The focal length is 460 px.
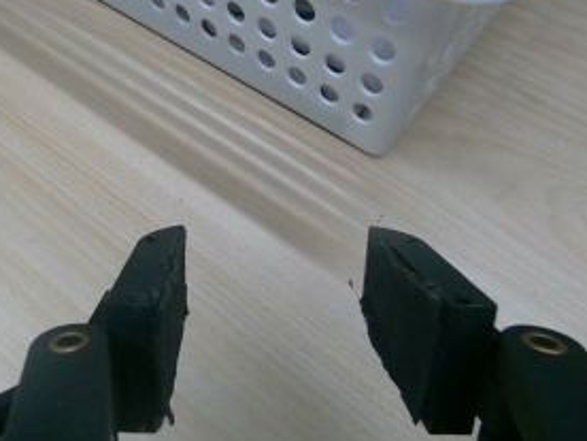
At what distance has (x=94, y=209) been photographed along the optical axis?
175 mm

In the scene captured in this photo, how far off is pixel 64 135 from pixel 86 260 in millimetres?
61

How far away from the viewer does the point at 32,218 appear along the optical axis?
0.170 m

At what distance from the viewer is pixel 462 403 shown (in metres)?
0.078

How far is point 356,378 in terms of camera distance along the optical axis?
15.6 centimetres

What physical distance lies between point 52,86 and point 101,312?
173 millimetres

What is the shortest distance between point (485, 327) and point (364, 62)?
0.110 m

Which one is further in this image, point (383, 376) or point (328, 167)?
point (328, 167)

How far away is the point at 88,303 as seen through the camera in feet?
0.514

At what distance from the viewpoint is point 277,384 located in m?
0.152

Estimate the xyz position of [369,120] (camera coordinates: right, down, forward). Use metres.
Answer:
(0.028, -0.038, 0.181)

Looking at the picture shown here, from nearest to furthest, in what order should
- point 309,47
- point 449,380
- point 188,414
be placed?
point 449,380 < point 188,414 < point 309,47

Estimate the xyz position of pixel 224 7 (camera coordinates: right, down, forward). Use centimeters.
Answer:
(-2.7, -8.2, 17.7)

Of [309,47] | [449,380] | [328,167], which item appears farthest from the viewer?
[328,167]

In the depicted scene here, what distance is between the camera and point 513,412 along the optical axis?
64 millimetres

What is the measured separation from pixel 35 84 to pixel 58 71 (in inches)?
0.49

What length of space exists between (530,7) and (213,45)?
6.51 inches

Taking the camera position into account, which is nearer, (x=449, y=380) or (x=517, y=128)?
(x=449, y=380)

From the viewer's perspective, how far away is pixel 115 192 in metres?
0.179

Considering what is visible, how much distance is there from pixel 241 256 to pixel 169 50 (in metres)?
0.113

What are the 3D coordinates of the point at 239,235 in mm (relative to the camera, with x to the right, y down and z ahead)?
(-21, 6, 176)

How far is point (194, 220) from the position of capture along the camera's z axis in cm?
17.7

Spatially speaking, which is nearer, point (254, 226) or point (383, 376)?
point (383, 376)
